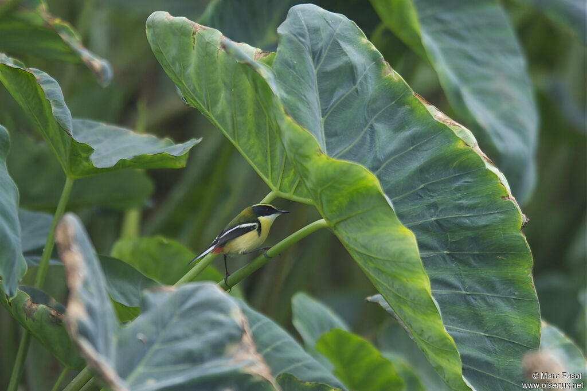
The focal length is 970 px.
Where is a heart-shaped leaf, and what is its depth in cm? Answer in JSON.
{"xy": [399, 167], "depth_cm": 90.4}
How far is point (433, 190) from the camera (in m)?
0.898
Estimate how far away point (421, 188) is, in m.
0.901
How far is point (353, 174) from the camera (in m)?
0.785
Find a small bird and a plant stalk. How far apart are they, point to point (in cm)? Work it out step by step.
Small bird: at (244, 233), depth ≈ 98.7 cm
Plant stalk: at (52, 234), depth ≈ 95.1 cm
Gap across the image ≈ 18.7 cm
Depth gap = 98.7 − 95.1 = 3.6 cm
Total distance = √(gap across the image² + depth gap²) = √(18.7² + 3.6²) = 19.0 cm
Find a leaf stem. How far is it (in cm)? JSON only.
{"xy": [272, 253], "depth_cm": 85.9}
